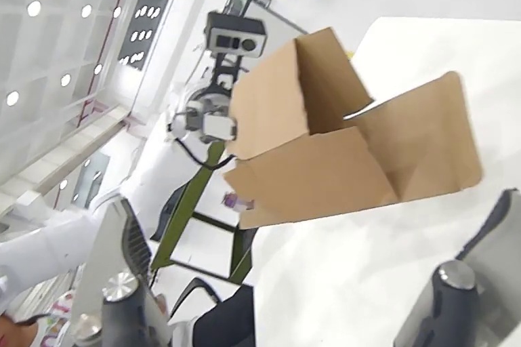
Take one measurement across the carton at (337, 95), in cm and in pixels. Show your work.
Real size ≈ 15.4 cm
Opposite edges: (325, 30), (360, 210)
Size in pixels = √((360 - 325)² + (210 - 30)²) = 183 px
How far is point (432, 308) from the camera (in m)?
0.073
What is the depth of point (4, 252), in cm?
49.8
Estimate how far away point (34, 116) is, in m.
5.457
